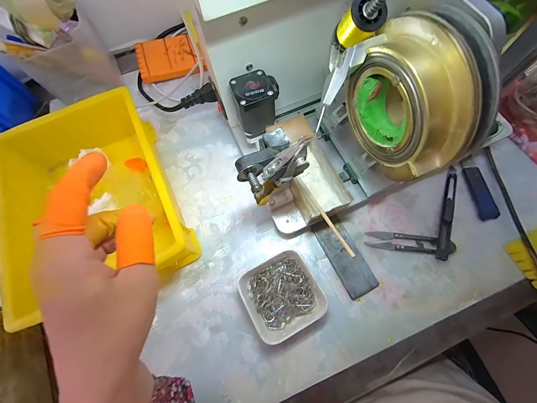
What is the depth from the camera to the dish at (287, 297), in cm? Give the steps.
Edge pixels: (260, 263), (300, 331)
True size parallel to the image plane ~ 8.9 cm
Size in the image = sqrt((300 - 260)**2 + (331 - 263)**2) = 79 px
Focal length ~ 250 px
Depth = focal length * true size / size in the image = 250 * 8.9 / 79 = 28.2 cm
